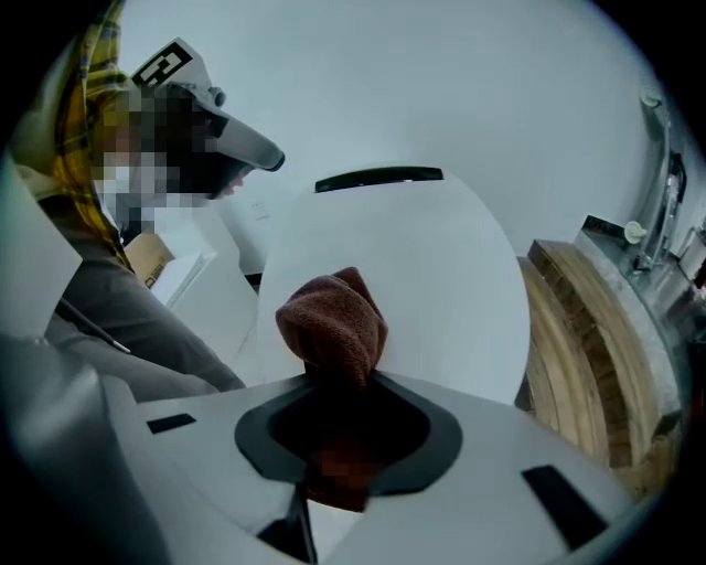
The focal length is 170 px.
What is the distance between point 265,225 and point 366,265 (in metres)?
0.711

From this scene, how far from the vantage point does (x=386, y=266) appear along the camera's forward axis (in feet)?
0.672

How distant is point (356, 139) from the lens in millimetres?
439

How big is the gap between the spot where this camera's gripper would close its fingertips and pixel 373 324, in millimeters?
32

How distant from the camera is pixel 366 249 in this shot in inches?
8.88

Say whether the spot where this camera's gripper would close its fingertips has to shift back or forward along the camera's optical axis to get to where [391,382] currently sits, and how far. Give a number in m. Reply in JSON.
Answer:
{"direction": "back", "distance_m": 0.022}

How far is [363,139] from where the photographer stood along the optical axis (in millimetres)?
437

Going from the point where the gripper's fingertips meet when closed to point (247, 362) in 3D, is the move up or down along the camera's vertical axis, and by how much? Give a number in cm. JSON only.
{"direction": "down", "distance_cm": 32.5}

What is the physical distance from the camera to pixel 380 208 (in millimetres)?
276

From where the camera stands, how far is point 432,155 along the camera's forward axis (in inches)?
17.31

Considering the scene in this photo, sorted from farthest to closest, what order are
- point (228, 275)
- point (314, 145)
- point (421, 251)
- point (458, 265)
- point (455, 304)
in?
point (228, 275), point (314, 145), point (421, 251), point (458, 265), point (455, 304)

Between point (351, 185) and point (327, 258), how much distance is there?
0.711 ft

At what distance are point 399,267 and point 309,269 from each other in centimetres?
11.9

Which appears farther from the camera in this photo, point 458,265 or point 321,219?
point 321,219

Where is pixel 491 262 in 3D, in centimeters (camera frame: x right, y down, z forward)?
(17.5, -2.8, 17.7)

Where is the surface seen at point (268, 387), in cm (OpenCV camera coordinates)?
(-4.4, 5.4, 7.3)

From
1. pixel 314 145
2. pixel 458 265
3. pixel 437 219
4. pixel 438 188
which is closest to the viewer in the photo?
pixel 458 265

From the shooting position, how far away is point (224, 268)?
0.611m

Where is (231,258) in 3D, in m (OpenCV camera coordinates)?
(-0.550, -0.111, 0.643)

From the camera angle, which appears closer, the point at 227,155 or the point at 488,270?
the point at 227,155

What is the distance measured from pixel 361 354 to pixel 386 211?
0.244m

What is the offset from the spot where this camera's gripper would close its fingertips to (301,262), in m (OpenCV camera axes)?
(-0.068, -0.084, 0.126)

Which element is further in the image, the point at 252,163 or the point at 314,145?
the point at 314,145

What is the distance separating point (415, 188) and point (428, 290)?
9.29 inches

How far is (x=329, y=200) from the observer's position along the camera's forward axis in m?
0.326

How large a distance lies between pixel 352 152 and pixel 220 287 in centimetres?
72.7

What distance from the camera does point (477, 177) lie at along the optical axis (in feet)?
1.492
